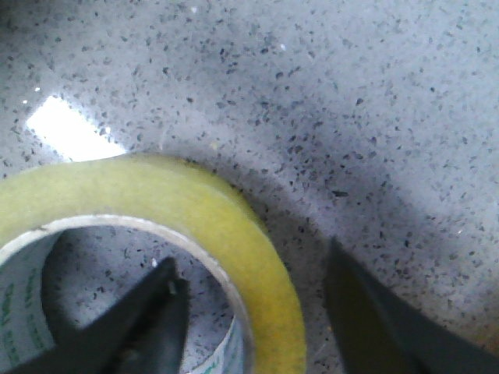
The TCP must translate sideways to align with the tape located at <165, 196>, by 1.0 inches left.
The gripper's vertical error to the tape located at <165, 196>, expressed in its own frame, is 1.2 inches up.
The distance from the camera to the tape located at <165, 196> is 4.0 inches.
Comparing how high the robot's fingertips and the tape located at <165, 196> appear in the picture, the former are lower.
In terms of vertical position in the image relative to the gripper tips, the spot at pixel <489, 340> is further down.
